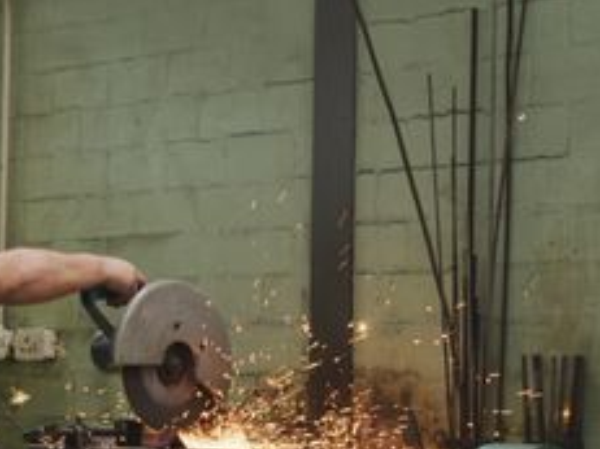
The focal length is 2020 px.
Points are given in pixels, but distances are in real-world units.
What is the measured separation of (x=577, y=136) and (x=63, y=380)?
1696mm

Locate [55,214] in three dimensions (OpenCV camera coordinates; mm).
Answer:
(-665, -28, 5488)

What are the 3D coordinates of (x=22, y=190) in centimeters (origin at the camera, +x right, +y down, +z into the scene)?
(-77, -9, 558)

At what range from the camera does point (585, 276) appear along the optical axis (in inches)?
172

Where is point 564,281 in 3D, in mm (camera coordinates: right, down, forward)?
(576, 124, 4398)

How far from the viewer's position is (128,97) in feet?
17.5

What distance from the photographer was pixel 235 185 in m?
5.05

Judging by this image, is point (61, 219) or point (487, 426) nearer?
point (487, 426)

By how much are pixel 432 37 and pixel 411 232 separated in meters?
0.45

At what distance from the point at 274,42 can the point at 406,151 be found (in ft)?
1.73

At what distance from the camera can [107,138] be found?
5.37 meters

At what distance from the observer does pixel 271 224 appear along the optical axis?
4968mm

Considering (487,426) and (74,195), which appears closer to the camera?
(487,426)

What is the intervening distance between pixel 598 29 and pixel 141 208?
143 cm

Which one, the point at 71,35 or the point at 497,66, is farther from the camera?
the point at 71,35

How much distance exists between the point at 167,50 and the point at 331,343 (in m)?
0.96

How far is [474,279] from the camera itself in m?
4.52

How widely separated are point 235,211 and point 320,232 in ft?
0.98

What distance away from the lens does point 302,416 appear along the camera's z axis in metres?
4.84

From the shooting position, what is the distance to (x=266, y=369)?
4.94 m

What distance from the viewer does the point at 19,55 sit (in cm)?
562
